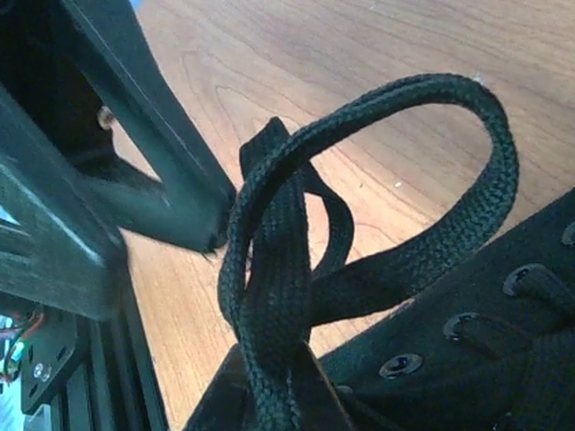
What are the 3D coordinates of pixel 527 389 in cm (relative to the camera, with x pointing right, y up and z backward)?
(4.5, -3.2, -10.3)

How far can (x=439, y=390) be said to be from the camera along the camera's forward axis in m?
0.110

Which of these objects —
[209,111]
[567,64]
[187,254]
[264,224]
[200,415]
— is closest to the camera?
[200,415]

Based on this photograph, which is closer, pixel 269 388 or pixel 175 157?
pixel 269 388

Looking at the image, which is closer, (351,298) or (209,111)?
(351,298)

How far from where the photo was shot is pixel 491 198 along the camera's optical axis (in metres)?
0.093

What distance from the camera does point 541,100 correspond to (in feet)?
0.606

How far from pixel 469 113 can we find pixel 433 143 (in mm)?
17

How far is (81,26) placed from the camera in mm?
105

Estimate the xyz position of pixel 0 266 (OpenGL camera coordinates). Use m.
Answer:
(-0.052, -0.009, -0.094)

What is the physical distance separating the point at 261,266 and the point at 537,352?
0.058 m

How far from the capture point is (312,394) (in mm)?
72

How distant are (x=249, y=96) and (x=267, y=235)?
24.8 centimetres

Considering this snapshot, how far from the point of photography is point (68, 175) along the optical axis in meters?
0.082

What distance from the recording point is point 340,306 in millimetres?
91

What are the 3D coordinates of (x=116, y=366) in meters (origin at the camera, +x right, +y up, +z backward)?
(-0.100, -0.088, -0.313)

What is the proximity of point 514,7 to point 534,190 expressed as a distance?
81 mm

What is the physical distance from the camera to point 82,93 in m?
0.130

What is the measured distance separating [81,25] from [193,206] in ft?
0.145

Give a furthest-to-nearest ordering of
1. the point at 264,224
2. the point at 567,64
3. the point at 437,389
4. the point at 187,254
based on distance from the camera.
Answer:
1. the point at 187,254
2. the point at 567,64
3. the point at 437,389
4. the point at 264,224

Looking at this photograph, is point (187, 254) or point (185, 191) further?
point (187, 254)

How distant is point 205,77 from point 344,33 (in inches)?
5.19

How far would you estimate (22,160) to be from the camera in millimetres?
80
